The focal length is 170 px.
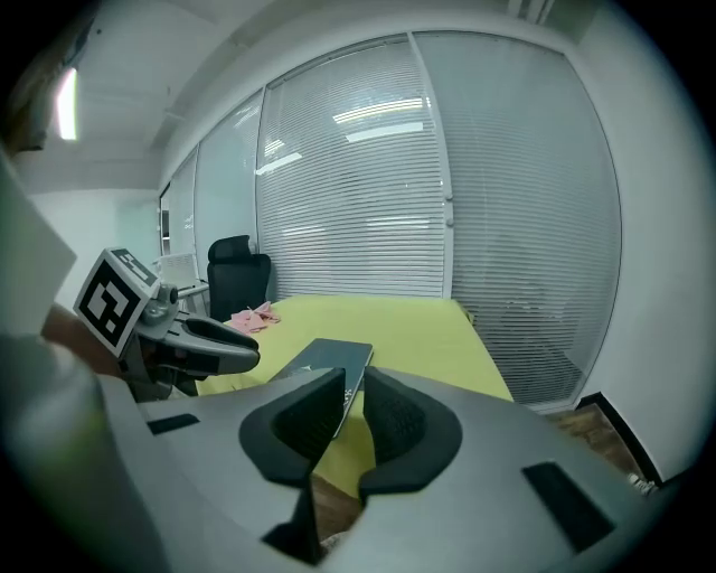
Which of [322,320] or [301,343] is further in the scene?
[322,320]

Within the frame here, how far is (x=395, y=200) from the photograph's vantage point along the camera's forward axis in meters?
0.67

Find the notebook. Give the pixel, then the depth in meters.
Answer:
(330, 359), 0.303 meters

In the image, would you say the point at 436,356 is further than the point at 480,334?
No

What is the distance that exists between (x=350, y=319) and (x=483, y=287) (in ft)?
1.91

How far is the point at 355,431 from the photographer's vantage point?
17.7cm

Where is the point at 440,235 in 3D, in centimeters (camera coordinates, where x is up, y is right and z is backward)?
(19.7, 33.3, -63.9)

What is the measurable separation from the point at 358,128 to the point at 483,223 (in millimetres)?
725

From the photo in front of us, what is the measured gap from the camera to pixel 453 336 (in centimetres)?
37.3

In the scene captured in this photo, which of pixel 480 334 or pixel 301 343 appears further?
pixel 480 334

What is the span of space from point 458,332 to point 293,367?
1.276 ft

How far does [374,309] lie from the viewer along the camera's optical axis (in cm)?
60.2

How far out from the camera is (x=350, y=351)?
1.072 feet

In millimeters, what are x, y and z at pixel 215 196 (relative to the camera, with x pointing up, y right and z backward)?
(726, -1194, -1058)

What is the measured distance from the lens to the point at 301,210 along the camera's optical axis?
0.82m

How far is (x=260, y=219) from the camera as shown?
0.93 m

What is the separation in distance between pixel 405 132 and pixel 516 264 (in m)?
0.75

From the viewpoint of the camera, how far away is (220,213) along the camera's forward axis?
3.466 ft
